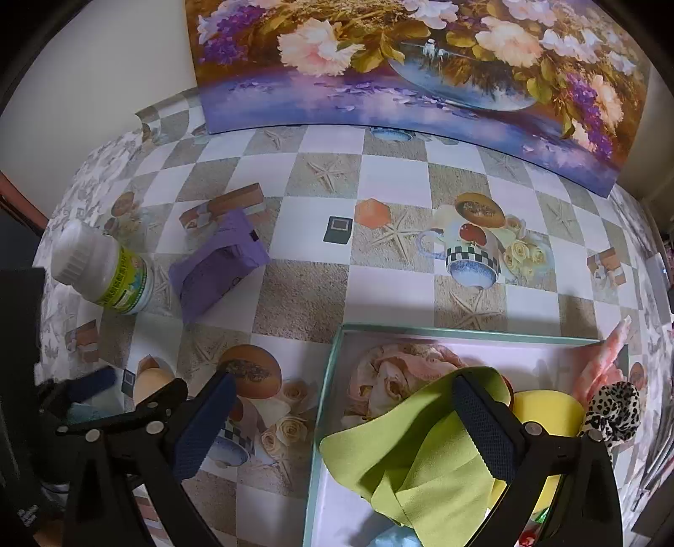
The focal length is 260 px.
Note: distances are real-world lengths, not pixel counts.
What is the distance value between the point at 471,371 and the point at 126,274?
249mm

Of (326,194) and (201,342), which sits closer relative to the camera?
(201,342)

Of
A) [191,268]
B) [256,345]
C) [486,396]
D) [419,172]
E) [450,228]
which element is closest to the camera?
[486,396]

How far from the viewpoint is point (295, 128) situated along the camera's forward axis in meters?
0.25

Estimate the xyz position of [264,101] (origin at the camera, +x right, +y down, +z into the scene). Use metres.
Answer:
(-0.088, -0.224, 0.225)

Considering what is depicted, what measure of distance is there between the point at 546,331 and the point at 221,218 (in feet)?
1.02

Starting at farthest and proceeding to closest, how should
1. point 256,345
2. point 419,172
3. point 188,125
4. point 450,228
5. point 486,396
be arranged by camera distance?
1. point 188,125
2. point 419,172
3. point 450,228
4. point 256,345
5. point 486,396

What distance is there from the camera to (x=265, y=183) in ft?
0.74

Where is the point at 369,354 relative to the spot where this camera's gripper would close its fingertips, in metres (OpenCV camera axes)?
(0.017, 0.001, 0.034)

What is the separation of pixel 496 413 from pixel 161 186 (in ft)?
1.21

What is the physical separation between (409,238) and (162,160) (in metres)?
0.34

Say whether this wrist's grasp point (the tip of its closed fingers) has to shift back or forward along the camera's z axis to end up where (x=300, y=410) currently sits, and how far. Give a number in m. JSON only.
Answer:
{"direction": "forward", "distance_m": 0.038}

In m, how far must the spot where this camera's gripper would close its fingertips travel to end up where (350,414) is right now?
0.03

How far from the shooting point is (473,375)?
0.10 meters

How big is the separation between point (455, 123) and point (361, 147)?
11.4 centimetres

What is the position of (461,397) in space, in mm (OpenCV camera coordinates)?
(51, 43, 96)

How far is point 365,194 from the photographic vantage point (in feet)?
0.71

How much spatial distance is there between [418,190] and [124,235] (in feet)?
1.09

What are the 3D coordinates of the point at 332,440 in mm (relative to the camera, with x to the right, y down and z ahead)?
(-5, 75, 121)

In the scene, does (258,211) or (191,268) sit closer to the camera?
(191,268)

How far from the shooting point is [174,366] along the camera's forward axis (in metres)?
0.18

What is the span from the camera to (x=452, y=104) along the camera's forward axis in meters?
0.20

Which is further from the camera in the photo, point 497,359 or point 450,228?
point 450,228

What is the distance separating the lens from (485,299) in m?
0.18

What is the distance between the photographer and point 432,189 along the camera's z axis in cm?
21.5

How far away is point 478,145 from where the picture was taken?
234 mm

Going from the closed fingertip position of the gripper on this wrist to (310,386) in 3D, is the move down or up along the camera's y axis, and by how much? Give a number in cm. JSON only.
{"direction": "down", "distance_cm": 2.6}
